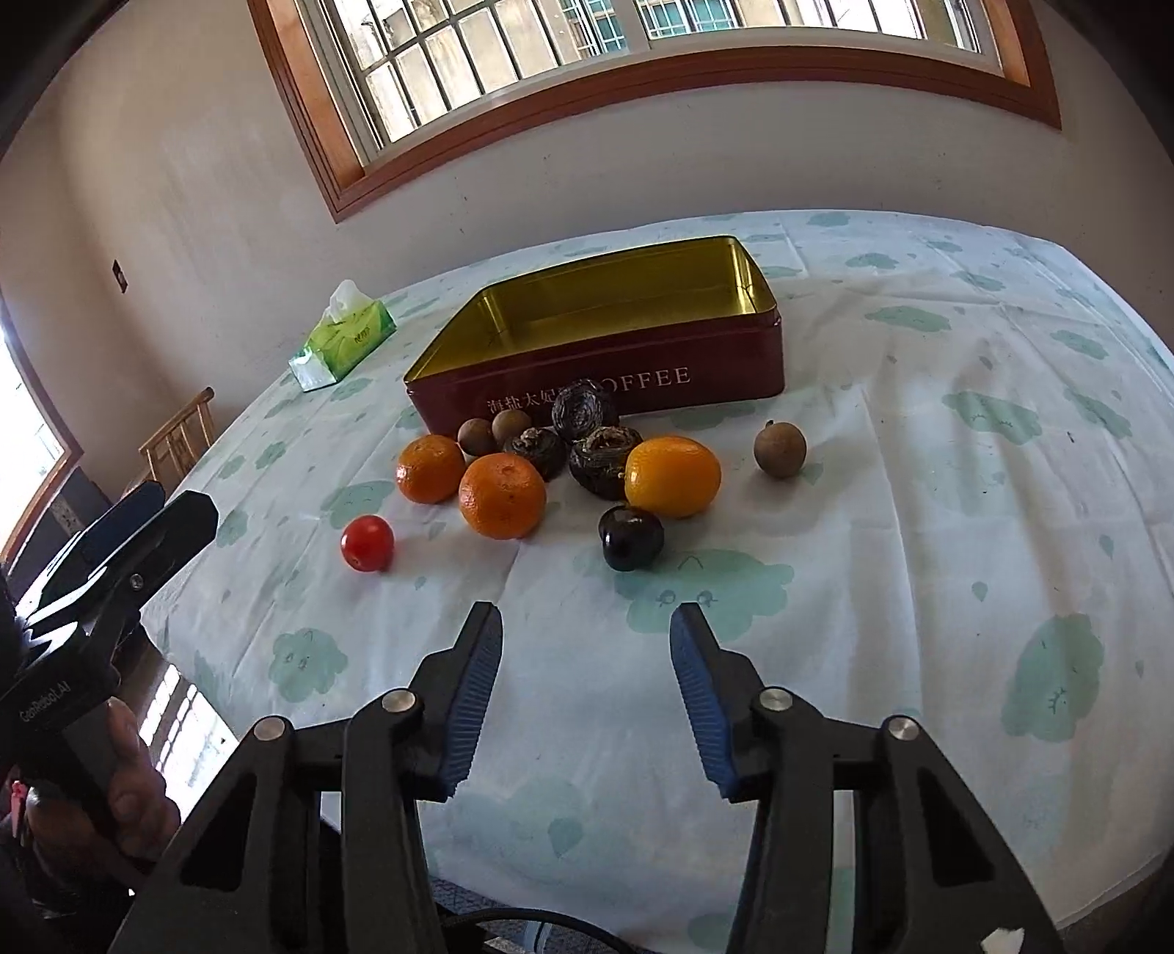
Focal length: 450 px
**To tow the green tissue pack farther from the dark glossy fruit at pixel [633, 534], which way should the robot drag it, left or right? Answer in JSON.**
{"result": "left"}

**If both were moved onto an empty tray, which would take up more of its surface, the brown fruit at pixel [780, 445] or the green tissue pack? Answer in JSON.**
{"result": "the green tissue pack"}

**Suppose a pointer is wrongly resting on the brown fruit at pixel [780, 445] instead of the red tomato at pixel [368, 544]. To fix it, should it slide right or left in the picture? Answer in JSON.**
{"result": "left"}

**If a sorter got both items wrong, which would it have put in the 'small' bin: the green tissue pack or the red tomato at pixel [368, 544]? Answer in JSON.**
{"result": "the green tissue pack"}

**Sharing only one half of the picture, left or right, which half would mostly leave out the red tomato at pixel [368, 544]? Answer in JSON.**
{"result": "right"}

**In a horizontally flipped copy of this photo, which side would the green tissue pack be on compared with the brown fruit at pixel [780, 445], right or left? Answer in JSON.**
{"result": "right"}

